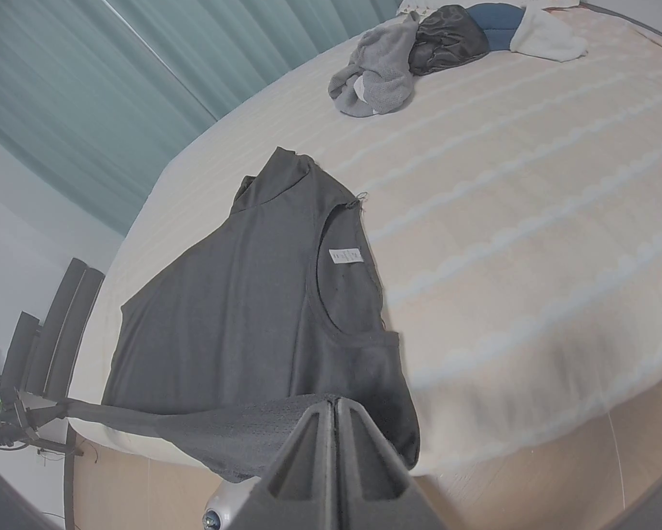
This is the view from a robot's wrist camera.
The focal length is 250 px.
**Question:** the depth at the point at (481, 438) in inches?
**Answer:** About 5.5 inches.

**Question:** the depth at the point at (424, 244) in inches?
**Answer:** About 9.2 inches.

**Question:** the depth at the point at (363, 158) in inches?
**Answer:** About 13.8 inches.

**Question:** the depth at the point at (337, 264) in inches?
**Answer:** About 10.3 inches.

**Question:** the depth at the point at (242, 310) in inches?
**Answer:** About 11.9 inches.

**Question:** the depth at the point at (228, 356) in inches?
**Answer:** About 10.8 inches.

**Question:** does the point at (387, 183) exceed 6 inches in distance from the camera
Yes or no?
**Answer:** Yes.

